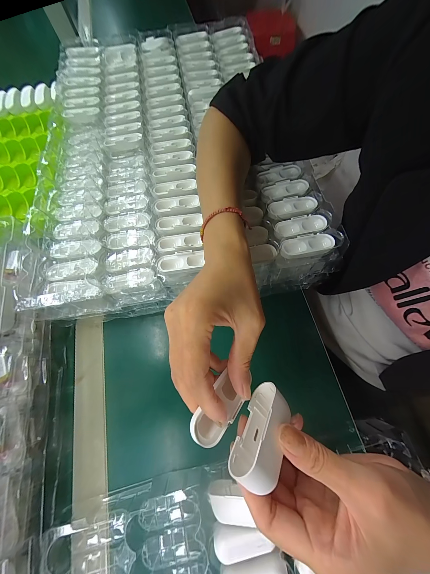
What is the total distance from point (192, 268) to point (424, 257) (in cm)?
22.4

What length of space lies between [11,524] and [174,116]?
0.571 m

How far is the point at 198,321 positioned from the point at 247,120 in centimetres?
24.1

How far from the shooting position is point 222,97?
0.248m

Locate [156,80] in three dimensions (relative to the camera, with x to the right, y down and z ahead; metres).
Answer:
(-0.114, -0.400, 0.402)

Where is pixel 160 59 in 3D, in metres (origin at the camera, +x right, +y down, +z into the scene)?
(-0.113, -0.470, 0.429)

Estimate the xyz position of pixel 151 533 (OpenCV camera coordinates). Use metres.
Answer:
(-0.068, 0.263, 0.221)

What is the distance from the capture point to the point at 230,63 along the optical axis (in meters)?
0.414

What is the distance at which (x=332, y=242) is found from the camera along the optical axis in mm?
256

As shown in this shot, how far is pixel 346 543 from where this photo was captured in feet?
0.389

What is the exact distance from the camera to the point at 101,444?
257 millimetres

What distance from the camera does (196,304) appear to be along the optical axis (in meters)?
0.140

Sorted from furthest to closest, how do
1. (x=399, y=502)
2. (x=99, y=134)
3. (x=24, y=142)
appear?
(x=24, y=142) > (x=99, y=134) > (x=399, y=502)

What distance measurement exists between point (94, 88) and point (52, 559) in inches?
26.95

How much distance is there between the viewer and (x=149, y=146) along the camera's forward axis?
335 millimetres

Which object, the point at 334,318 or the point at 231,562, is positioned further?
the point at 334,318

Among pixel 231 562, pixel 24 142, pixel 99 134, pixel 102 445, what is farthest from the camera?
pixel 24 142

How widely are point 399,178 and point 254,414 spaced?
222mm

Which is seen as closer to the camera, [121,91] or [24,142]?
[121,91]

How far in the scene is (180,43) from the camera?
44.6cm

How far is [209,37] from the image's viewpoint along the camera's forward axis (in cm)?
43.8

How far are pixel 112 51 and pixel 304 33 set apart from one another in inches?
48.42

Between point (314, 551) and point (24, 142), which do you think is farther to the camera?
point (24, 142)
